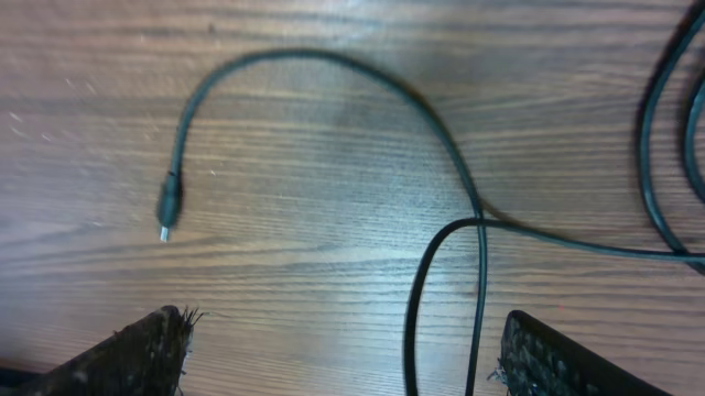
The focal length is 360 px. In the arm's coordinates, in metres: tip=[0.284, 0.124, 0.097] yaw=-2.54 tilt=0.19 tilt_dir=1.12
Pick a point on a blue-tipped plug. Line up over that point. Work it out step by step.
Blue-tipped plug: at (170, 198)
Spot straight below the gripper: (384, 163)
Error right in the image ≈ -0.132 m
Error up in the image ≈ -0.035 m
Image right, in the arm's axes = (cos(yaw), sin(yaw)) = (cos(-2.54), sin(-2.54)) = (-0.824, -0.566)
Image up, in the arm's axes = (-sin(yaw), cos(yaw)) = (0.566, -0.824)
Move = error right × image right + error up × image up = -0.132 × (-0.824, -0.566) + (-0.035) × (0.566, -0.824) = (0.089, 0.104) m
Goal = tip + move = (0.284, 0.124) + (0.089, 0.104) = (0.373, 0.228) m
Length of the move = √(0.089² + 0.104²) = 0.137 m
Lined up before the move (within 0.02 m)? 0.137 ≥ 0.02, so no
